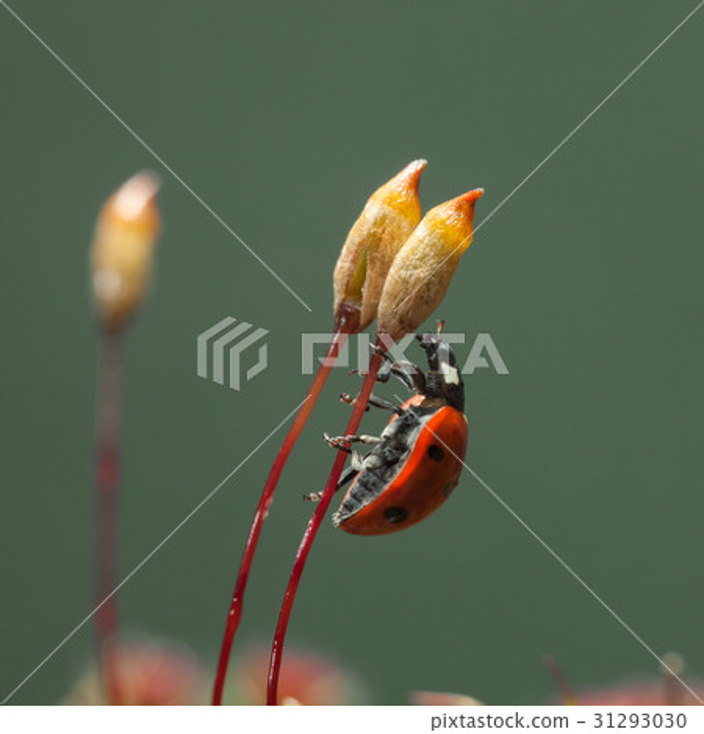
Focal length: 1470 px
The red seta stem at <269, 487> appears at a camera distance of 0.050 m.
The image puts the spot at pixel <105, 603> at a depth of 0.046 m.
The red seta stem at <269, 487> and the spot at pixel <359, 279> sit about 0.008 m from each other.
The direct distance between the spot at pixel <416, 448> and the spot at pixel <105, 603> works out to 0.018 m.
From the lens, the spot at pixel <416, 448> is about 0.060 m away.
